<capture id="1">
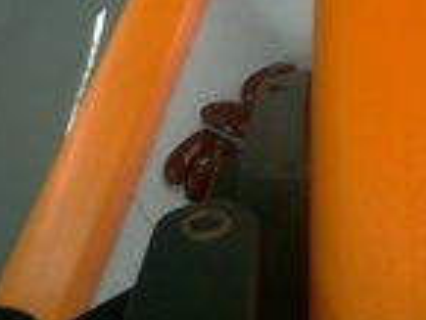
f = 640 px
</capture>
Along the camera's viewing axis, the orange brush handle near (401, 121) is 8 cm out.
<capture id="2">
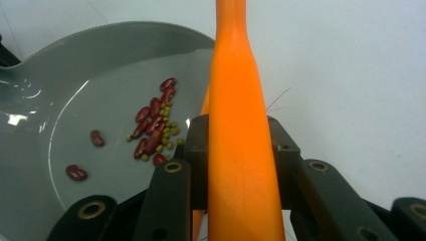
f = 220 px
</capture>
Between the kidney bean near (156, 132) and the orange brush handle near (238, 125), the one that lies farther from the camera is the kidney bean.
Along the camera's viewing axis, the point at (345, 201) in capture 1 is 7 cm out.
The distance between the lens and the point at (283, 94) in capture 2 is 17 cm.
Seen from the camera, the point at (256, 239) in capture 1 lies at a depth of 7 cm.
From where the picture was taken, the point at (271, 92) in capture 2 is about 17 cm away.
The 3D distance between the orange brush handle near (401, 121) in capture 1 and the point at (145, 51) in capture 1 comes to 9 cm.
